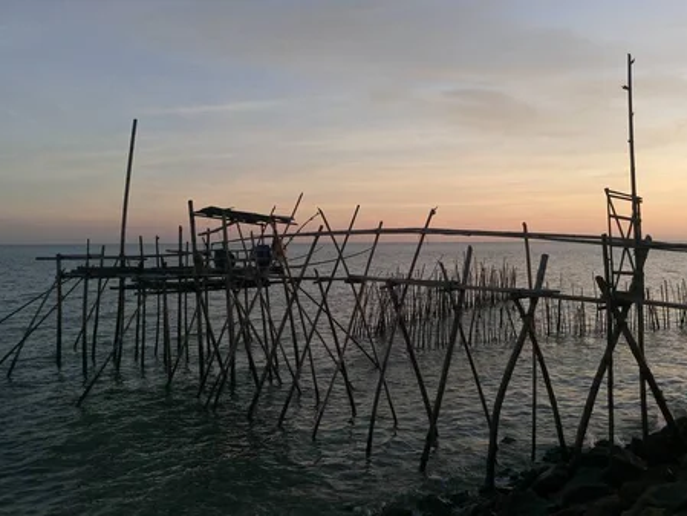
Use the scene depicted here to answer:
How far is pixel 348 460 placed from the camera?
35.3 ft

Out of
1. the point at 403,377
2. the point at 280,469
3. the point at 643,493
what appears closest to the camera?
the point at 643,493

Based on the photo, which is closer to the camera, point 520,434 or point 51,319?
point 520,434

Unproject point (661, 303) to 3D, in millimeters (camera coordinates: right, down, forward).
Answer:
(3701, 534, 7559)

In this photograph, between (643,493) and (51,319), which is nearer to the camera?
(643,493)

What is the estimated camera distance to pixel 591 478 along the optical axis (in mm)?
7523

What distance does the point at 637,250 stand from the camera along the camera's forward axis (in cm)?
796

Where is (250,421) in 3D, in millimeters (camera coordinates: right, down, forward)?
(-1833, 3223, 13015)

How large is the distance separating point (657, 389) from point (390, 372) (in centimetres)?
1066

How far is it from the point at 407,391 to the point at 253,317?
64.2 feet

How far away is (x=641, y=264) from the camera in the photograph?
7.85 metres

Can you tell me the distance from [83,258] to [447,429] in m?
10.8

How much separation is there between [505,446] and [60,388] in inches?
453

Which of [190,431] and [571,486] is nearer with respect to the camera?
[571,486]

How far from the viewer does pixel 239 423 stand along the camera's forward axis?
1308 centimetres

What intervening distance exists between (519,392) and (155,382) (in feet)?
30.1

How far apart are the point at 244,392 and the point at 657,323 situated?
17462 millimetres

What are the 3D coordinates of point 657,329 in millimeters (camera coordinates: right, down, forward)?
(12068, 2768, 25011)

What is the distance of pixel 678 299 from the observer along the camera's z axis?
32959 mm

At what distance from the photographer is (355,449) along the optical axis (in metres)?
11.3

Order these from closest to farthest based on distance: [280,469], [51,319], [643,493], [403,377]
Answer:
[643,493]
[280,469]
[403,377]
[51,319]

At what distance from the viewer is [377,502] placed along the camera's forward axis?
352 inches

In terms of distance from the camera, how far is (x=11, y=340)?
2514cm
